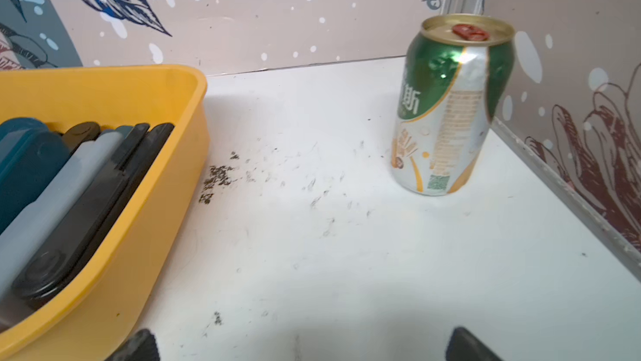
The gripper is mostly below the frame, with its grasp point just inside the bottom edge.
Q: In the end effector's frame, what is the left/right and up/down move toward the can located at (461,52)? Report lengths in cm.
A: right by 9.0 cm and up by 7.2 cm
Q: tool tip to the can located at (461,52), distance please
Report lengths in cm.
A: about 16.6 cm
